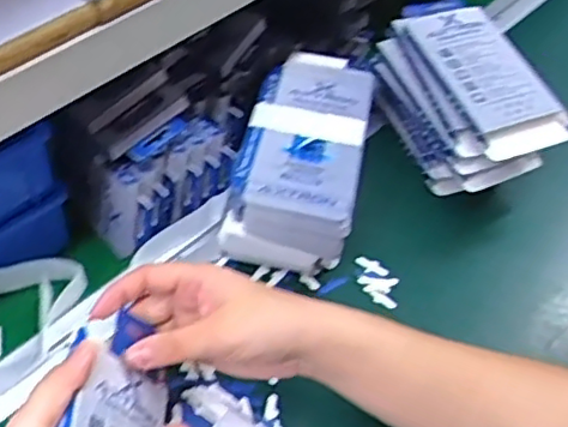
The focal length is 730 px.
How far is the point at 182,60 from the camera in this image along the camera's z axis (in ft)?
1.882

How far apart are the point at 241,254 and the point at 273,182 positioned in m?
0.069

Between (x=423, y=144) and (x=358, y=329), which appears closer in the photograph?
(x=358, y=329)

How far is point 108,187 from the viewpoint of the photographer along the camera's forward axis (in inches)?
22.07

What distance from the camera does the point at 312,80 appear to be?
620mm

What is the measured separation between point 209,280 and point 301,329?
0.066m

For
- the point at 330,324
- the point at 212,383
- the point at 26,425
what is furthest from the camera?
the point at 212,383

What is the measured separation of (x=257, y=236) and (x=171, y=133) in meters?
0.101

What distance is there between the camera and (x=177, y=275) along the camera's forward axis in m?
0.461

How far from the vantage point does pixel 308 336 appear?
1.468 feet

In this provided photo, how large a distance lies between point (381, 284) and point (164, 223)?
181 mm

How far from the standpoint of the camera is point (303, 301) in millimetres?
459

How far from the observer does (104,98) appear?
523mm

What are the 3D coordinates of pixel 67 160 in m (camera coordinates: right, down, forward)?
(-0.169, -0.042, 0.568)

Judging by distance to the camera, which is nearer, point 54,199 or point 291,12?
point 54,199

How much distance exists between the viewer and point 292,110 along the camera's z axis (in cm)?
59.7

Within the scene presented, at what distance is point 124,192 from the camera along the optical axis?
0.549m

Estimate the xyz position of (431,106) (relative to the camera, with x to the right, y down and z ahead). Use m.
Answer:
(0.124, -0.090, 0.608)

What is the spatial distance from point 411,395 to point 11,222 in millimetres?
310

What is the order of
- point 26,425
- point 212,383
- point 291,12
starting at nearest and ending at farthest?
1. point 26,425
2. point 212,383
3. point 291,12

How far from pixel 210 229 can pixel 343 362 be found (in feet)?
0.656

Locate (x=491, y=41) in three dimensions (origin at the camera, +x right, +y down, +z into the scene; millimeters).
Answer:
(177, -147, 619)

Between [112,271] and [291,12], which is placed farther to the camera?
[291,12]
